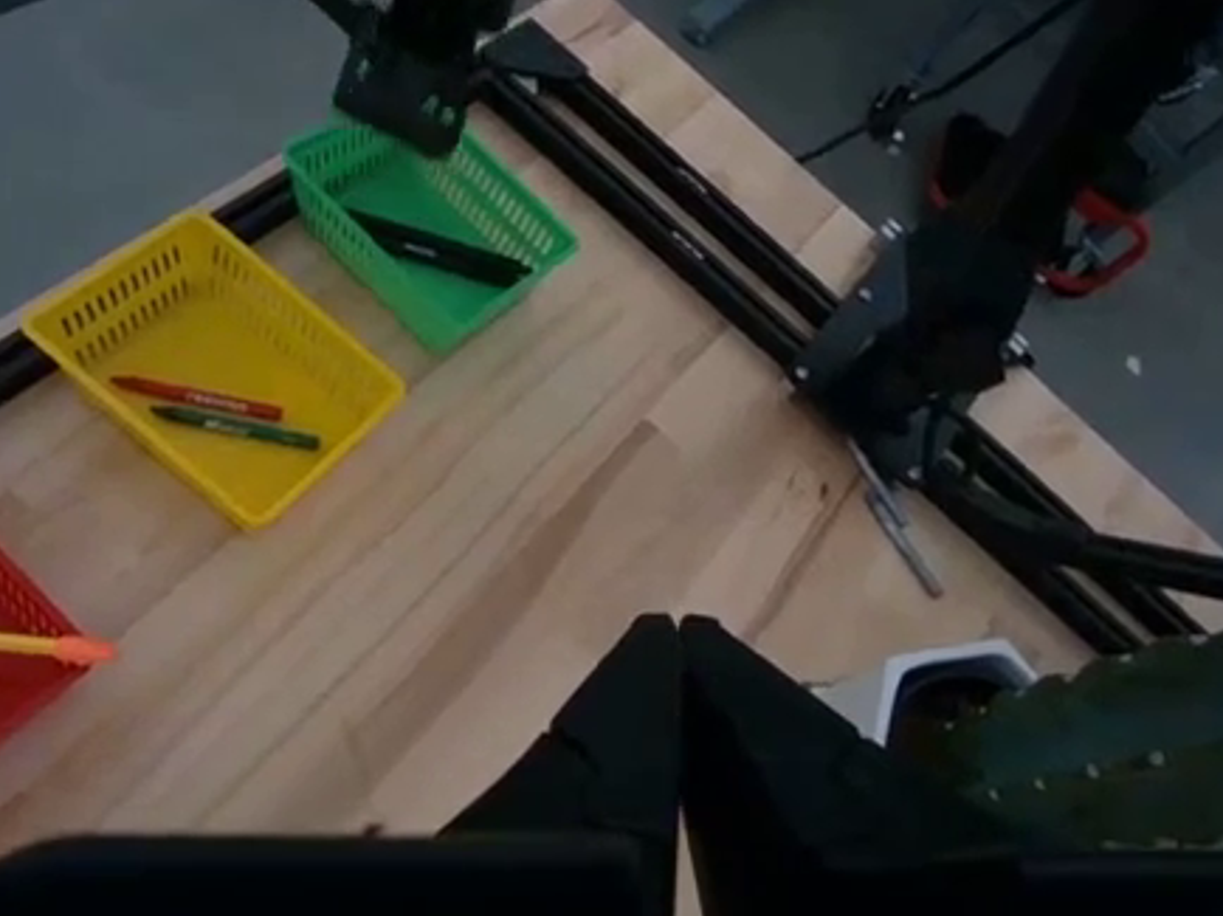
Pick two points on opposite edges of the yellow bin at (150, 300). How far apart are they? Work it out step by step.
Actual size: about 11.8 cm
Edge pixels: (137, 444), (283, 276)
Size in the image = sqrt((283 - 137)^2 + (444 - 276)^2) = 223 px
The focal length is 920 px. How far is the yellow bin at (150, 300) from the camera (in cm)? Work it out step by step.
Distance from the camera = focal length * actual size / size in the image = 920 * 11.8 / 223 = 48.7 cm
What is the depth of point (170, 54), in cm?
159.0
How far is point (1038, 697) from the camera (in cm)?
36.3
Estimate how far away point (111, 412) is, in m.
0.46
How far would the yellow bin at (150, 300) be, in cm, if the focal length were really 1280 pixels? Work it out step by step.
Distance from the camera = focal length * actual size / size in the image = 1280 * 11.8 / 223 = 67.7 cm
